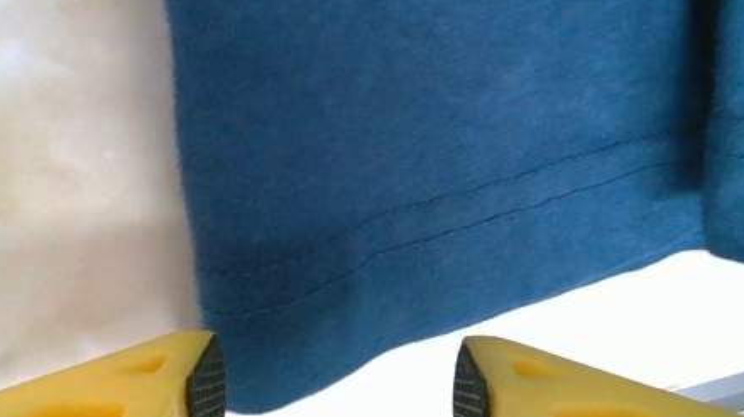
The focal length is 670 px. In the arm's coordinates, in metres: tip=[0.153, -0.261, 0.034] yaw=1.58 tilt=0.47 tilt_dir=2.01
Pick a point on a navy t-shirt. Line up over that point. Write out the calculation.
Navy t-shirt: at (481, 17)
Where the gripper would land: (299, 313)
Offset right in the picture ≈ 0.034 m
Offset up in the picture ≈ 0.046 m
Picture right, in the arm's axes = (cos(yaw), sin(yaw)) = (cos(1.58), sin(1.58)) = (-0.009, 1.000)
Picture up, in the arm's axes = (-sin(yaw), cos(yaw)) = (-1.000, -0.009)
Move = offset right × picture right + offset up × picture up = 0.034 × (-0.009, 1.000) + 0.046 × (-1.000, -0.009) = (-0.046, 0.034) m
Target = tip + move = (0.153, -0.261) + (-0.046, 0.034) = (0.107, -0.227) m
Length of the move = √((-0.046)² + 0.034²) = 0.057 m
Lined up to begin with (within 0.02 m)? 0.057 ≥ 0.02, so no
